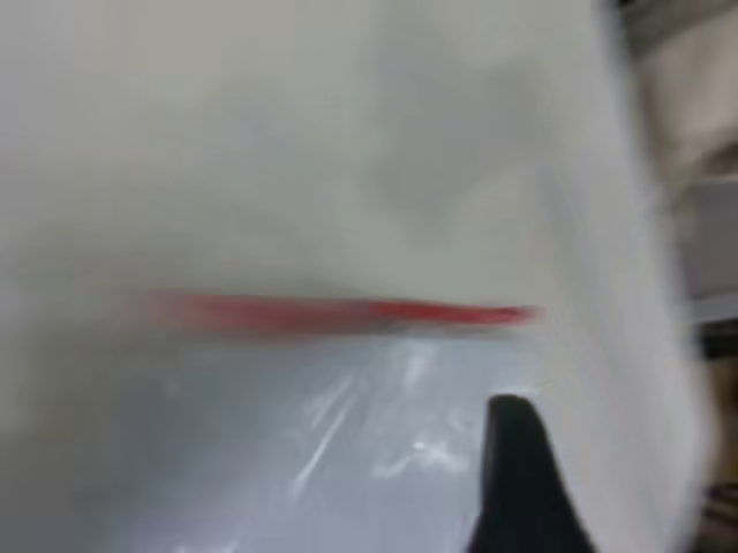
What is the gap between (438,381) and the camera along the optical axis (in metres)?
0.373

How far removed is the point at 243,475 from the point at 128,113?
0.442ft

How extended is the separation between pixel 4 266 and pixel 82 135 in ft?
0.174

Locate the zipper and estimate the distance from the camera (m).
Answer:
(347,312), 0.322 m

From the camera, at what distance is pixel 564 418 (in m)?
0.495

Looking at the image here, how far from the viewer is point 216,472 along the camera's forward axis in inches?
9.71

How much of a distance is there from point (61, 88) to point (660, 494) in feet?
1.911

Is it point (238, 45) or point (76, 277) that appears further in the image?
point (238, 45)

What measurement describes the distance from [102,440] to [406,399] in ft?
0.534

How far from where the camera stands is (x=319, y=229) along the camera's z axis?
31.8 centimetres

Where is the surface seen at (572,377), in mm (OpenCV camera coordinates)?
(144, 68, 522)

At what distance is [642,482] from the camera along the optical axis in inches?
23.53

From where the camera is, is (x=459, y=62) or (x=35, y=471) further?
(x=459, y=62)

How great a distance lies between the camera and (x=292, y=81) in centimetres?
32.2

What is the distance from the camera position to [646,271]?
73.6cm

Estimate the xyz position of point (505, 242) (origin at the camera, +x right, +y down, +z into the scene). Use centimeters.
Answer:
(8.6, -2.9, 47.4)

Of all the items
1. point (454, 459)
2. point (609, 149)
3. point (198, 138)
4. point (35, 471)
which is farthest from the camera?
point (609, 149)

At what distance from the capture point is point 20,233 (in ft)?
0.690
